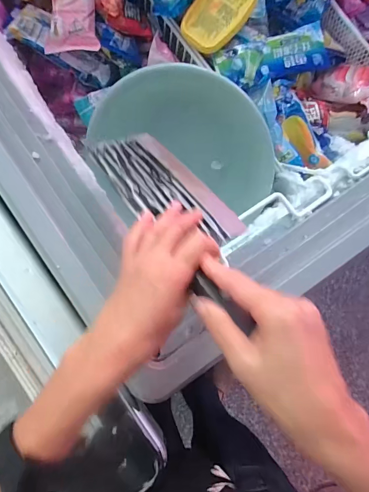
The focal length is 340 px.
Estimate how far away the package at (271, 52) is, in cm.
56.3
